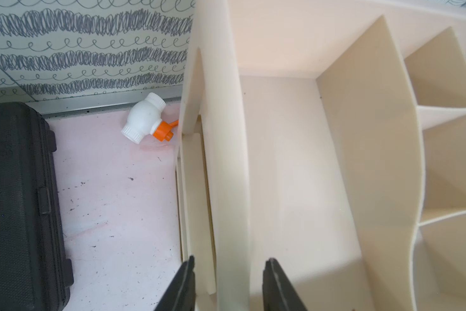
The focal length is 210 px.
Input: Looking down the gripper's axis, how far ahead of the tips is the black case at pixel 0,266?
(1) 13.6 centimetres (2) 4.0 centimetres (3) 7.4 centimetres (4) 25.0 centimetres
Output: 3
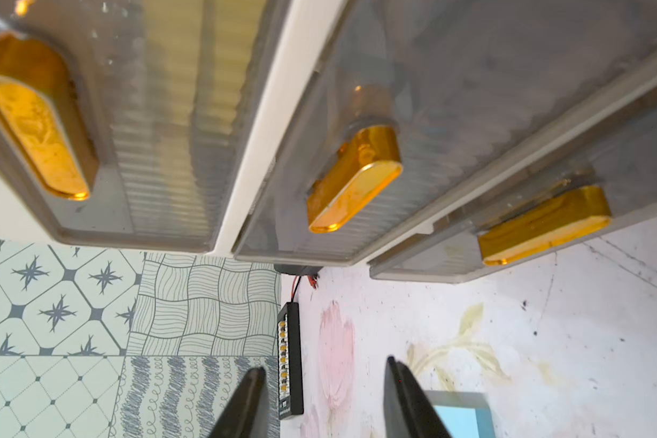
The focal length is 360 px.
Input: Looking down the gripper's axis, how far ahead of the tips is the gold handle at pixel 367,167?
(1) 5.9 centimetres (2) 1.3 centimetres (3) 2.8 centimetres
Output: 3
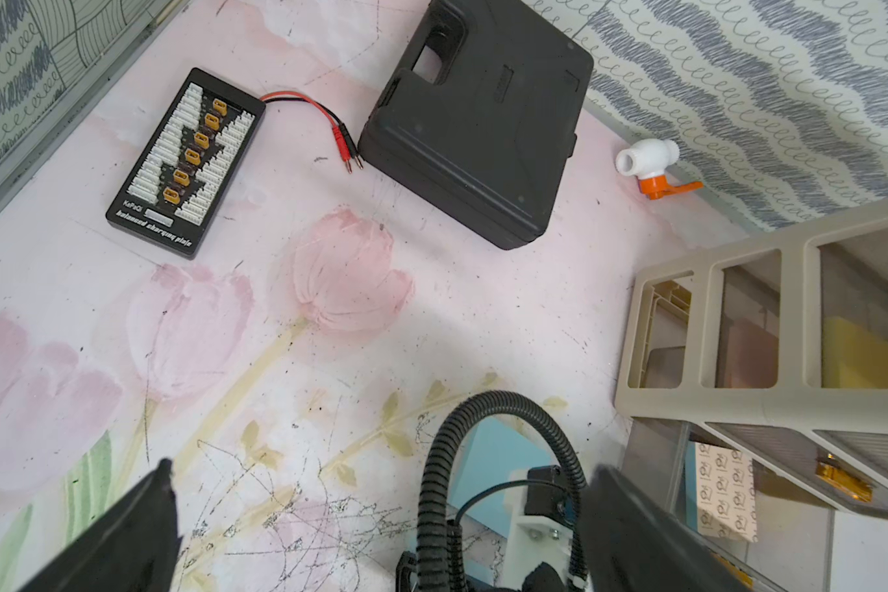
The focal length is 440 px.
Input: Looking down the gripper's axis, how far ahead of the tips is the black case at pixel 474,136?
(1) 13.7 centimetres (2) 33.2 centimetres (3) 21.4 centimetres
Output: 2
